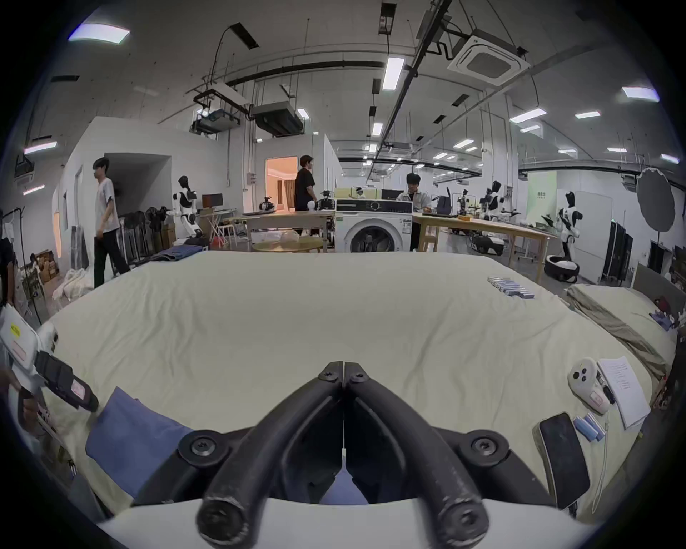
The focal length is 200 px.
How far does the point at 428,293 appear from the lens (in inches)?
22.71

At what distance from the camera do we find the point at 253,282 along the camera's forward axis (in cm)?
65.2

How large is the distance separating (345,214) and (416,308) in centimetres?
113.6

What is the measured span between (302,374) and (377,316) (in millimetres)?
231

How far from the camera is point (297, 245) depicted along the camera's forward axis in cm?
189.0

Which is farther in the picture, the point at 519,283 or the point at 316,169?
the point at 316,169

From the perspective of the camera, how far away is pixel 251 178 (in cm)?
572.9

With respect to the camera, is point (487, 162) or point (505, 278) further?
point (487, 162)

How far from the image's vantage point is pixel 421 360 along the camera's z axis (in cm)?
32.6

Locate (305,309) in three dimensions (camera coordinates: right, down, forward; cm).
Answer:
(-9.3, 8.7, 49.7)

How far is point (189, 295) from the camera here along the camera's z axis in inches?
20.67

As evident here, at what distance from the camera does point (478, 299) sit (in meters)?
0.526

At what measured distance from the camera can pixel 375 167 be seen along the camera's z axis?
779.2 centimetres

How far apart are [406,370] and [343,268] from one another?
1.735ft

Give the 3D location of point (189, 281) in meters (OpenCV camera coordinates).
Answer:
(-0.582, 0.026, 0.630)

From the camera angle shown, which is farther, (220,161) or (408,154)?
(408,154)

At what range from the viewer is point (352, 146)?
7959 millimetres

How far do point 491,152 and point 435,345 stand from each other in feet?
24.260

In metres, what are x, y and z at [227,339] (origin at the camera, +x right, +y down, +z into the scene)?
(-0.240, 0.136, 0.366)

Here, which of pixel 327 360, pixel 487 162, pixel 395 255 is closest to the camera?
pixel 327 360

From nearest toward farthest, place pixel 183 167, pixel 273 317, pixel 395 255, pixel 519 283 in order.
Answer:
pixel 273 317 → pixel 519 283 → pixel 395 255 → pixel 183 167

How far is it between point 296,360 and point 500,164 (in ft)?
24.560

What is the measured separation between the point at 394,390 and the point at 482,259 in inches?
40.12
